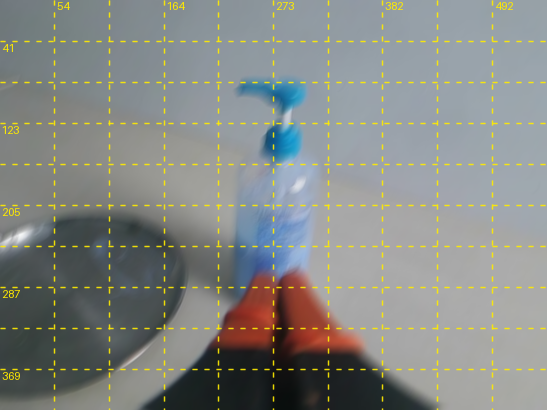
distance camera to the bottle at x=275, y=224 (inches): 16
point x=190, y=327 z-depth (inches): 18
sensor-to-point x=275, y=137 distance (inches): 16
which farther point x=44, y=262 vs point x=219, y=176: point x=219, y=176
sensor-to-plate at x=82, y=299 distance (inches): 19
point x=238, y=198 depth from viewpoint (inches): 17
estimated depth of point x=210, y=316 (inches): 19
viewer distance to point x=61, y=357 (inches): 17
